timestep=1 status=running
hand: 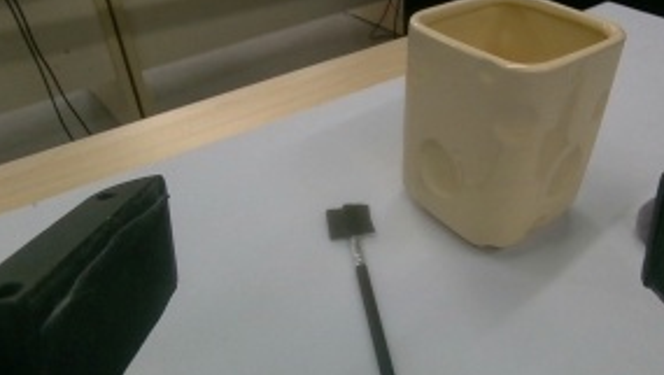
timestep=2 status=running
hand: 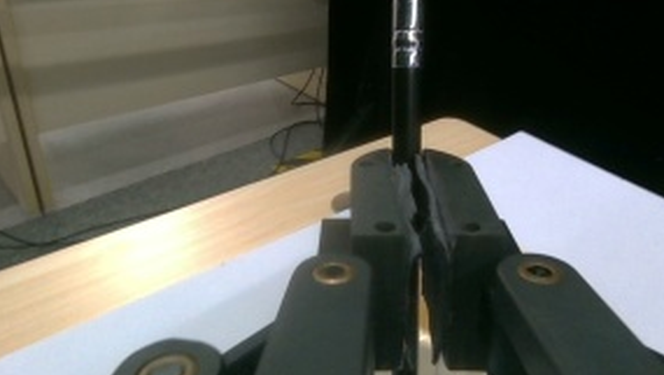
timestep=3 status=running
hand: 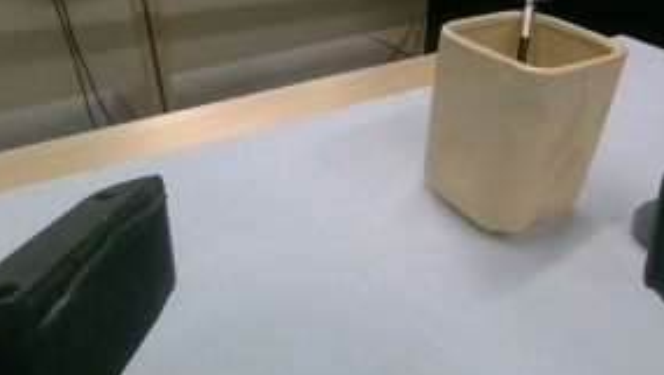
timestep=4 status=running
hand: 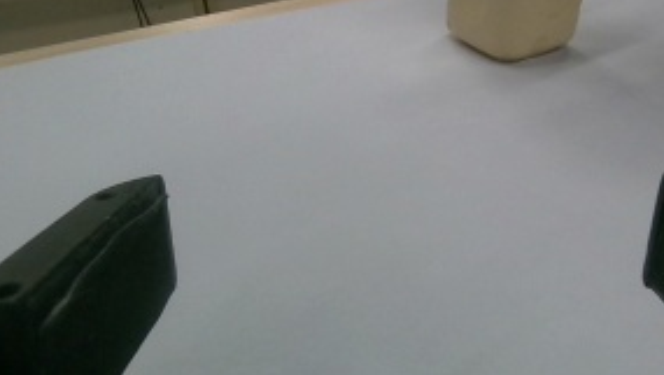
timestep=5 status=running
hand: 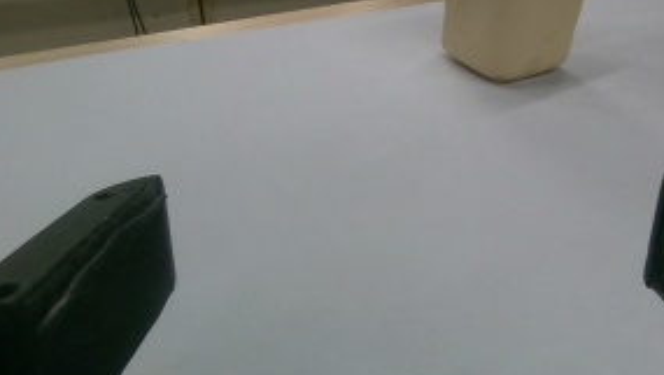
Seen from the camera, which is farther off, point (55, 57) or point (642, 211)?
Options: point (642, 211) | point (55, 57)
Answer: point (55, 57)
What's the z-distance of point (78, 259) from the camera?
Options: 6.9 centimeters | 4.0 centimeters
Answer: 6.9 centimeters
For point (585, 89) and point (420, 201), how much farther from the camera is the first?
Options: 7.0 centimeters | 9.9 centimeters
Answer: 9.9 centimeters
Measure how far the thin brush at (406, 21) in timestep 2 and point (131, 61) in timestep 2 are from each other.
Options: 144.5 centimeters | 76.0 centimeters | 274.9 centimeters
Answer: 144.5 centimeters
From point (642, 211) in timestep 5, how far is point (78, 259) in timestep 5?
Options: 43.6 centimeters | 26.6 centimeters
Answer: 26.6 centimeters
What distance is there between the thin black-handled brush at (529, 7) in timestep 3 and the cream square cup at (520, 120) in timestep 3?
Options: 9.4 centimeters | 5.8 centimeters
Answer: 9.4 centimeters
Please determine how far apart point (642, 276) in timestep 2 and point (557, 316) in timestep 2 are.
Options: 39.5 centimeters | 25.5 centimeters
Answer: 39.5 centimeters
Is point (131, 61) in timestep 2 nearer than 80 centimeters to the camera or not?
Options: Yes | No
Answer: No
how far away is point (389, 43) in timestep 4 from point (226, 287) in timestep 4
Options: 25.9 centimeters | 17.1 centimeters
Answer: 25.9 centimeters
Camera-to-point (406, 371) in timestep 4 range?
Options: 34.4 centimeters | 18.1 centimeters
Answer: 18.1 centimeters
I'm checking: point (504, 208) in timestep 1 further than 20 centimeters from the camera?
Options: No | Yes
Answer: Yes
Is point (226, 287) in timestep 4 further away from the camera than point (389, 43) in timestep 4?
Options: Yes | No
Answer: No
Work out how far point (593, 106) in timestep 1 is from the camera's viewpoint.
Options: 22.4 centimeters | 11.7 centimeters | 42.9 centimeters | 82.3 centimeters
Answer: 22.4 centimeters
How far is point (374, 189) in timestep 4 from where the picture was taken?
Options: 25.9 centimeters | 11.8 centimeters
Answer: 25.9 centimeters
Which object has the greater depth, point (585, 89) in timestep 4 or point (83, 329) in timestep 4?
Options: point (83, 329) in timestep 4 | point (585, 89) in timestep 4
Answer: point (585, 89) in timestep 4
